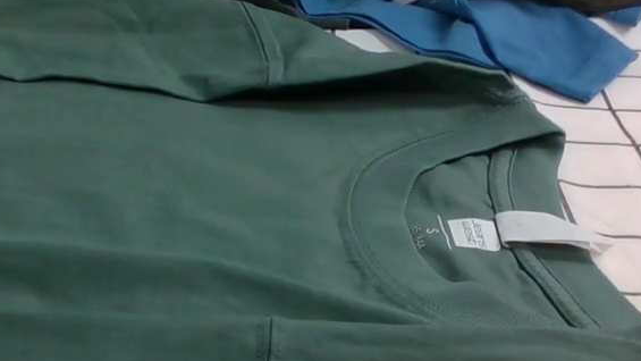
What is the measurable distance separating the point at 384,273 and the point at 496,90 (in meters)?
0.145

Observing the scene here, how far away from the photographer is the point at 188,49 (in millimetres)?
500

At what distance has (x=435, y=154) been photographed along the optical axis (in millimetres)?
455

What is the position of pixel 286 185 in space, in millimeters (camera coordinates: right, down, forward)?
(-14, 2, 422)

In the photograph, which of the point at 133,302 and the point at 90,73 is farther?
the point at 90,73

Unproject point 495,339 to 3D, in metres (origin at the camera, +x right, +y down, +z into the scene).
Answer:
(0.059, 0.054, 0.352)

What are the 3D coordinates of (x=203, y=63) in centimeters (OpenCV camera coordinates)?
(-5.6, -5.6, 49.1)

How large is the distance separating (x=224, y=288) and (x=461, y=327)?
0.271 ft

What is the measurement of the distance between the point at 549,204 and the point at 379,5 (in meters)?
0.186

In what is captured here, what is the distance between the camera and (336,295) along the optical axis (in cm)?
35.6

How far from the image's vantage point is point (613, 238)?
432 mm

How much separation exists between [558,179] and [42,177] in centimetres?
22.5

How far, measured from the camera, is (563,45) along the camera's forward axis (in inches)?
22.49

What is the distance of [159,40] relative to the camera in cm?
50.6

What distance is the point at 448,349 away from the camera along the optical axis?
350 mm

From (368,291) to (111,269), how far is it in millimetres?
91

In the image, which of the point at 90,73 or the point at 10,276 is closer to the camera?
the point at 10,276

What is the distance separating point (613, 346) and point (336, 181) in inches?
5.17

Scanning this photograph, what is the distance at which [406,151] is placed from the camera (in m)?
0.452

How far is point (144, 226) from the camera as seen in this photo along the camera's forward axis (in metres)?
0.384
